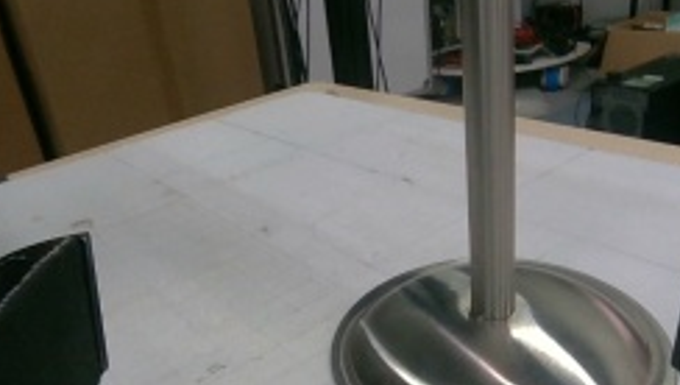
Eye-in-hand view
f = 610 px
viewer distance to point (436, 230): 0.380 meters
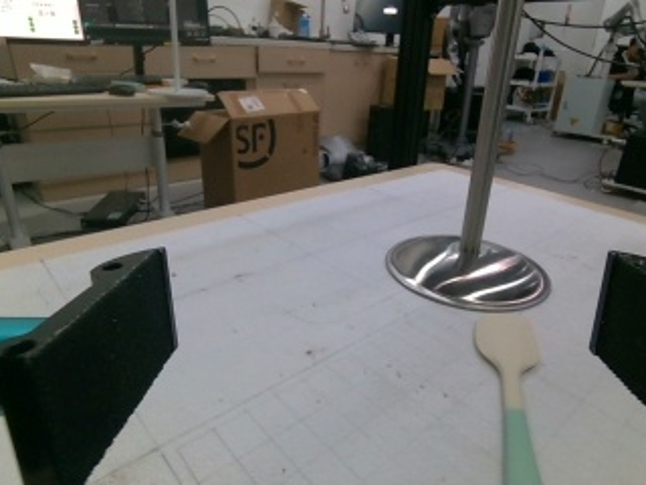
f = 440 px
viewer distance to point (319, 67): 3.068 meters
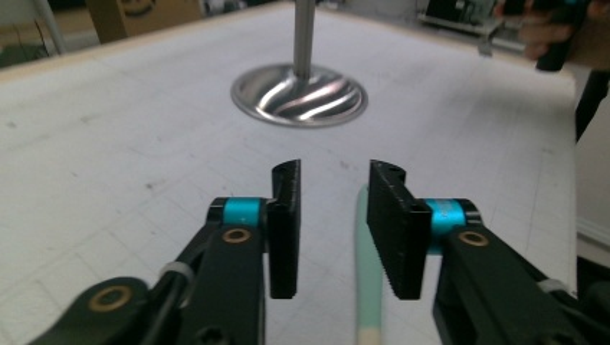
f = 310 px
viewer distance to point (271, 226): 0.074 meters
